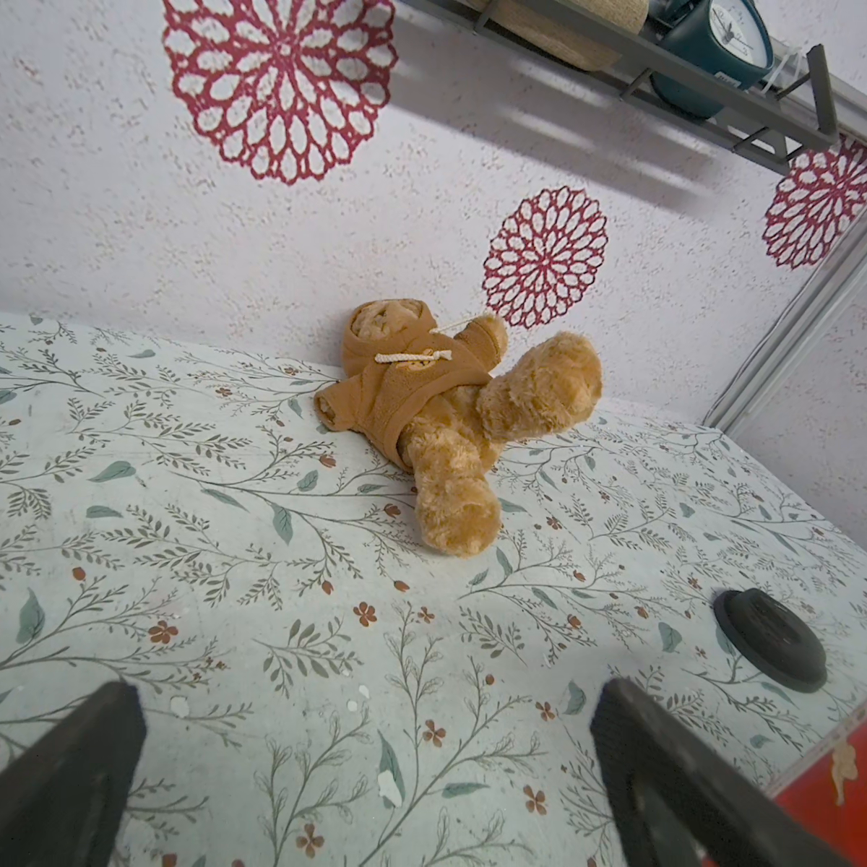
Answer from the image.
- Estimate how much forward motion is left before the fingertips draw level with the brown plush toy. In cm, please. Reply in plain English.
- The remaining forward travel before the fingers are even with the brown plush toy is 32.8 cm.
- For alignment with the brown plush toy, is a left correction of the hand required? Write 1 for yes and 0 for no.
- 0
